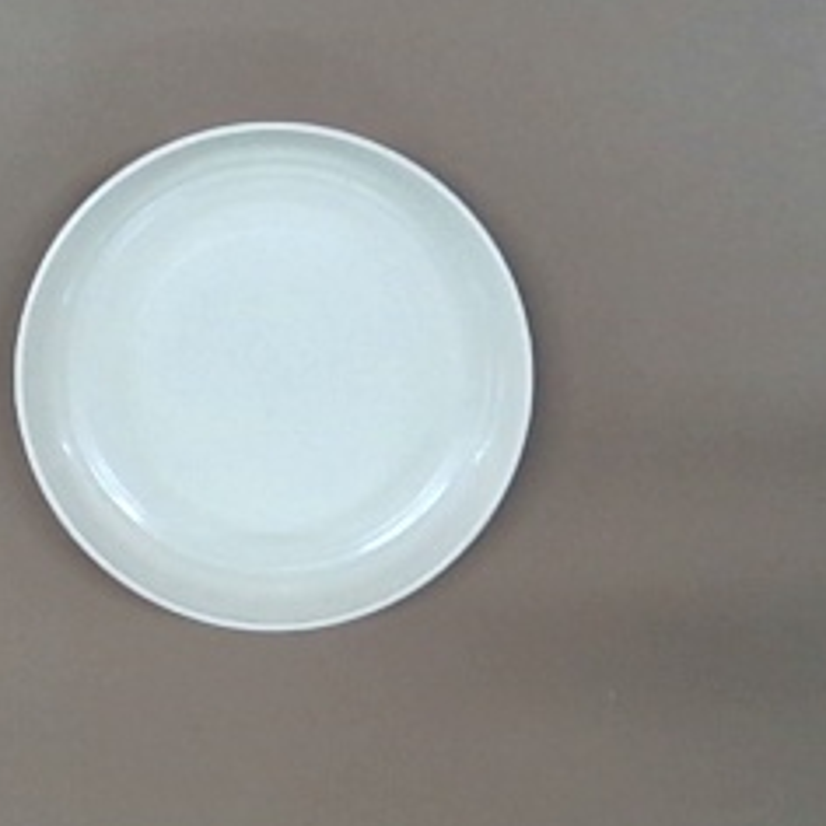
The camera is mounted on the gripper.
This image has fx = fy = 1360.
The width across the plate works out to 0.197 meters.
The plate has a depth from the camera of 0.534 meters.
